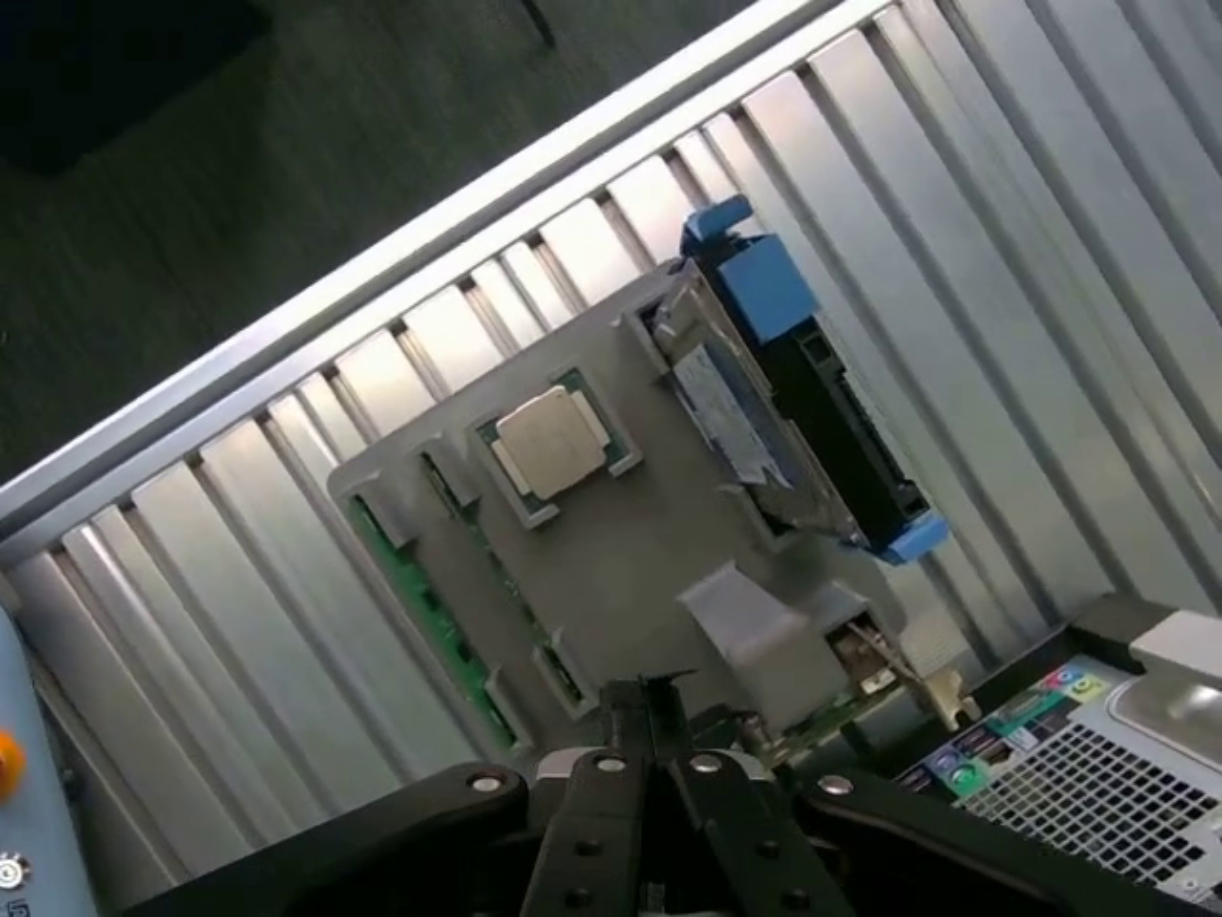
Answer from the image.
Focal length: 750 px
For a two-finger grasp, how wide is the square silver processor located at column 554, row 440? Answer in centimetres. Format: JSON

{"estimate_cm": 4.8}

